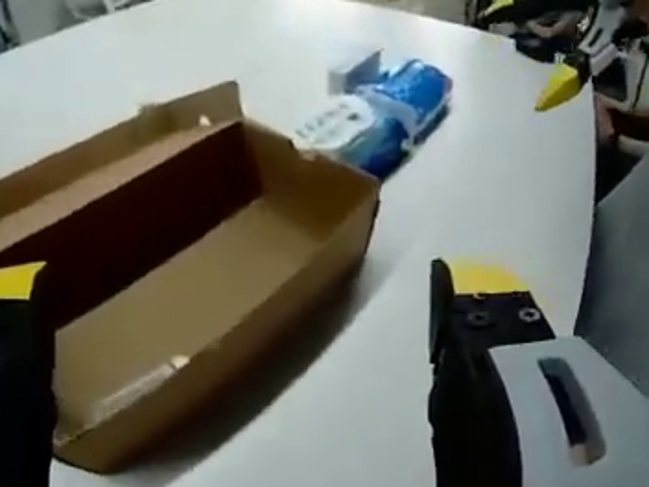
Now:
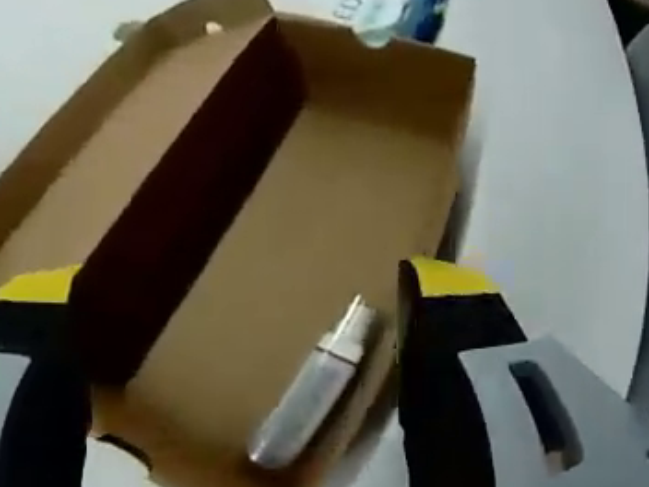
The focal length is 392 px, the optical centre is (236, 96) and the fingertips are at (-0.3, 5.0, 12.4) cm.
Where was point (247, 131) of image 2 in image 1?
[195, 200]
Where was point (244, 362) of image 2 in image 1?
[117, 355]
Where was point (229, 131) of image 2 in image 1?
[177, 194]
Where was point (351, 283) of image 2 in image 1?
[214, 323]
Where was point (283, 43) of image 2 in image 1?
[244, 144]
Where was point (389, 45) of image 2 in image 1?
[317, 159]
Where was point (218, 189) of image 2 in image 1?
[157, 233]
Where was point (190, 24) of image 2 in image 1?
[190, 115]
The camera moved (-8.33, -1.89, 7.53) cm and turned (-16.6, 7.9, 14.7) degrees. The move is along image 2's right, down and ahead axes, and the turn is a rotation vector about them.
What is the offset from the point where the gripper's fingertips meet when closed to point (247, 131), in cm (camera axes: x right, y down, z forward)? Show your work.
In image 1: (195, 200)
Lens distortion: small
Corrected for the turn = (195, 200) rotated by (16.6, -7.9, -14.7) degrees = (155, 100)
Parallax in x = 155 - 247 = -92 px
Pixels from centre = 155 - 236 = -81 px
Depth = (focal length × move right - pixels from centre × move ahead) / parallax = (392 × (-8.33) - (-81) × 7.53) / (-92) = (-3265.36 - (-609.93)) / (-92) = -2655.43 / (-92) = 28.9 cm
Right of the camera = (x - centre x) × depth / focal length = (247 - 236) × 28.9 / 392 = 0.8 cm
Down from the camera = (y - centre y) × depth / focal length = (131 - 96) × 28.9 / 392 = 2.6 cm
From the fingertips = (right, down, depth) - fingertips = (0.8, 2.6, 28.9) - (-0.3, 5.0, 12.4) = (1.1, -2.4, 16.5) cm
If I closed now, would that point be between the fingertips? no
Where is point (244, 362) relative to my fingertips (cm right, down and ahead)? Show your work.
In image 1: (117, 355)
Lens distortion: too large to triangulate
Estimated depth ≈ 20.4 cm
Right of the camera ≈ 0.5 cm
Down from the camera ≈ 16.6 cm
From the fingertips = (right, down, depth) - fingertips = (0.5, 16.6, 20.4) - (-0.3, 5.0, 12.4) = (0.8, 11.6, 8.0) cm
If I closed now, would that point be between the fingertips? no
